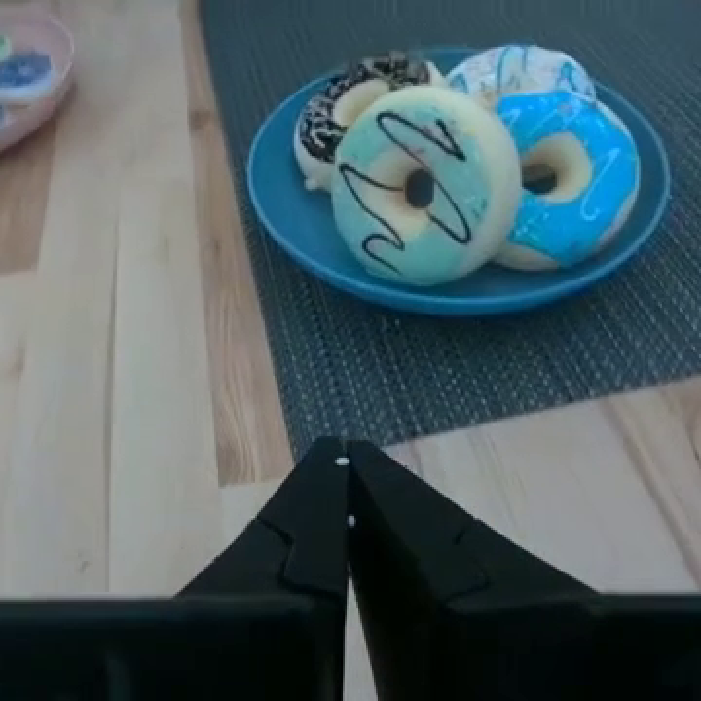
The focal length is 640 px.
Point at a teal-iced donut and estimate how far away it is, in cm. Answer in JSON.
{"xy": [425, 182], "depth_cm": 27.4}
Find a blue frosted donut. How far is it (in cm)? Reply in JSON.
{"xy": [573, 139], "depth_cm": 27.0}
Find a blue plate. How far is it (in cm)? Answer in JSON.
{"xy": [464, 298], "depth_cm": 24.8}
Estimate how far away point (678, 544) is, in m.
0.22
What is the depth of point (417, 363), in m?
0.28
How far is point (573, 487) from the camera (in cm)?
23.4
